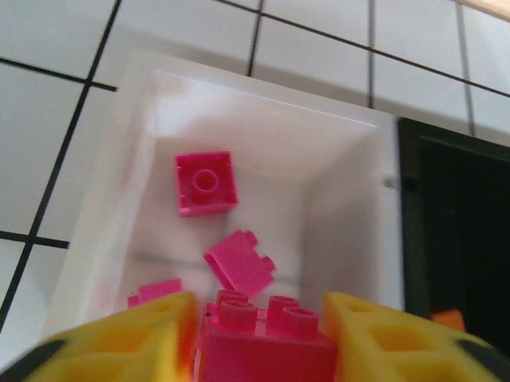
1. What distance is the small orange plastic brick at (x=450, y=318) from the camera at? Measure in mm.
172 mm
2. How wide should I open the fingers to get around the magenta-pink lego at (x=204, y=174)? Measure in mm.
31 mm
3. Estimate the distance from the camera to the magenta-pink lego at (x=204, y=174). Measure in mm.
173 mm
